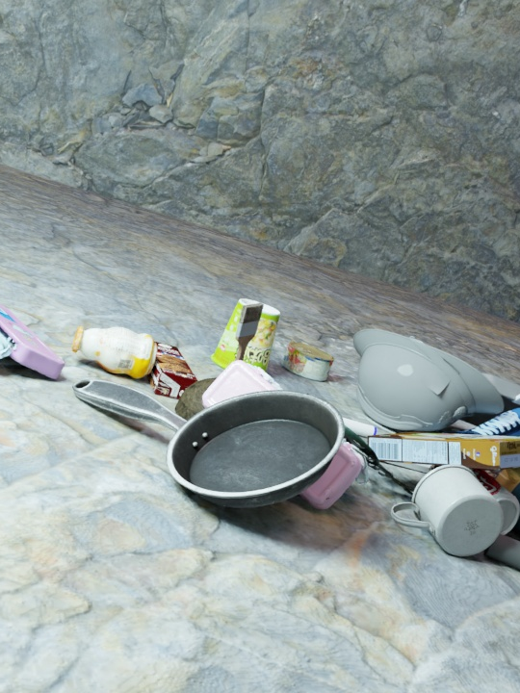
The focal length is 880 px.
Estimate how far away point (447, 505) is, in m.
0.961
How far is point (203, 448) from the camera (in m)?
0.941
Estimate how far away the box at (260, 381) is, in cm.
103.7
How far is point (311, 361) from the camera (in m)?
1.530
